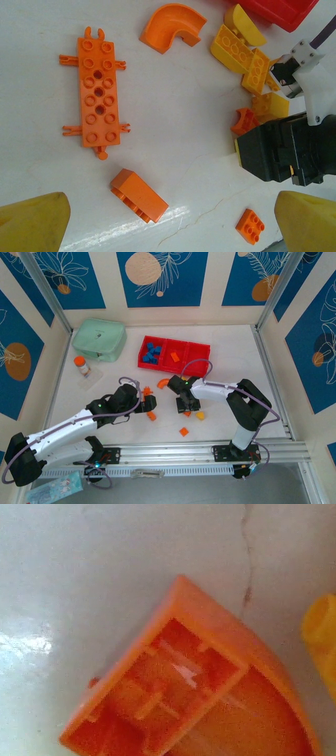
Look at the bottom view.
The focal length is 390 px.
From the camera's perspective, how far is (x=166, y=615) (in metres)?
0.057

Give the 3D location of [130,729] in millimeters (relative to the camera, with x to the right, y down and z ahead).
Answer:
(-6, 17, 69)

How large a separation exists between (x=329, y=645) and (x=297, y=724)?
0.017m

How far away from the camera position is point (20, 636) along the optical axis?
0.267 feet

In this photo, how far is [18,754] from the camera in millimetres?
94

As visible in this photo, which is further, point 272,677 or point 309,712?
point 309,712

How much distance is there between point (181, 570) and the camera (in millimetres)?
73

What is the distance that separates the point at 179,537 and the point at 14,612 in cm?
3.5

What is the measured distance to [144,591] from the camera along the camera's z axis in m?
0.075

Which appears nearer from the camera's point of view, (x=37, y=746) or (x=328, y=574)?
(x=328, y=574)

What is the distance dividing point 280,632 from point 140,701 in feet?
0.102

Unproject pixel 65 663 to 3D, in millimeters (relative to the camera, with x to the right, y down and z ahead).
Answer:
(-21, 7, 83)

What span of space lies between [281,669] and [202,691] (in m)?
0.020

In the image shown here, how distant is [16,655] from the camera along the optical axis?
8.3 cm

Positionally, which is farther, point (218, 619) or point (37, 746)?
point (37, 746)

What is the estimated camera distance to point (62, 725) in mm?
90

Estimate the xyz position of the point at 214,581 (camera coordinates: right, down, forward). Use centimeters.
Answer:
(0.9, -0.9, 7.3)

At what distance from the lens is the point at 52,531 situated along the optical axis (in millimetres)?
73

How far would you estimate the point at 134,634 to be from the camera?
7.9 centimetres

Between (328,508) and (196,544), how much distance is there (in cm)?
2.4

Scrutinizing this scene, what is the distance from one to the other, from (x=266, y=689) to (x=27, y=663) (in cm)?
4.9
